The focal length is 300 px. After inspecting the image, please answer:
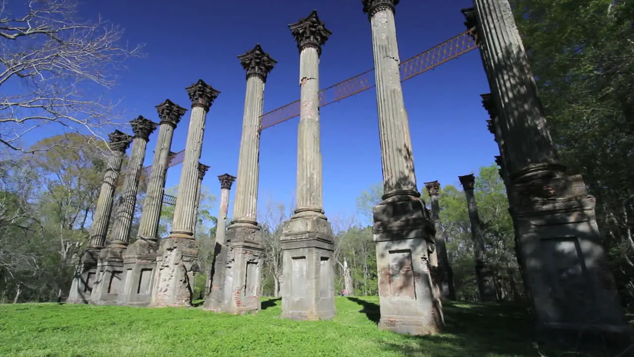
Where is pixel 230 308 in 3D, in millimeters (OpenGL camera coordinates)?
(-2939, -4396, -10180)

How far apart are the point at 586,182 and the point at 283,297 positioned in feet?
36.1

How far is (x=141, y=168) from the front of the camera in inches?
726

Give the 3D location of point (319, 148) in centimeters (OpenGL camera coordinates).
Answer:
(8, 106, -1060)

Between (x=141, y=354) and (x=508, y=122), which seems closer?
(x=141, y=354)

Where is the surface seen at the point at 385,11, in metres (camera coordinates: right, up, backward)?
(2.24, 5.46, -9.83)

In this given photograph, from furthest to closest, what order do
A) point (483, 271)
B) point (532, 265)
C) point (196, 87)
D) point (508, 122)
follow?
1. point (483, 271)
2. point (196, 87)
3. point (508, 122)
4. point (532, 265)

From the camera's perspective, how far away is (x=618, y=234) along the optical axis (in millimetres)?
11227

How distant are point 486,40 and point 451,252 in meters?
33.8

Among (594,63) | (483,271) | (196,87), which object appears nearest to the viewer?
(594,63)

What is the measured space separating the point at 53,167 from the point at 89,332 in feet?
73.0

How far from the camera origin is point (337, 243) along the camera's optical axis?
125 feet

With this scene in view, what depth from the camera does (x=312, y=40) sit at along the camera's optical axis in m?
11.9

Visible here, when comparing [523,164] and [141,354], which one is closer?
[141,354]

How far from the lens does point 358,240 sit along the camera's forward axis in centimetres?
4462

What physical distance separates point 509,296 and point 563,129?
23.2m

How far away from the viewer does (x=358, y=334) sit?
6055 mm

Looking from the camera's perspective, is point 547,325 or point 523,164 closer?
point 547,325

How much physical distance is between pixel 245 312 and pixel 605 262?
9.49 m

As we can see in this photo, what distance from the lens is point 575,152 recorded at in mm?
9930

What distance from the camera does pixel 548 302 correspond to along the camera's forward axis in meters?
4.86

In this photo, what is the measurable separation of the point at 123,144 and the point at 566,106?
2321 centimetres

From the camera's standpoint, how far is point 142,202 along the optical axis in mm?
25797
